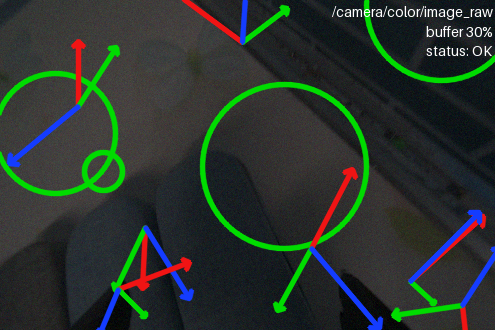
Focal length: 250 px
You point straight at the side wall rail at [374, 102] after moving 0.130 m right and 0.019 m up.
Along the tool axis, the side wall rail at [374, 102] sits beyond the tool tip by 0.158 m.
